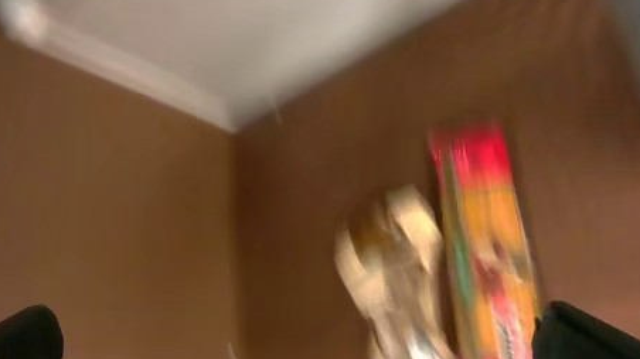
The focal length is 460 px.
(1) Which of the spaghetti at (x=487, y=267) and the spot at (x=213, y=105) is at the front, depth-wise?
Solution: the spaghetti at (x=487, y=267)
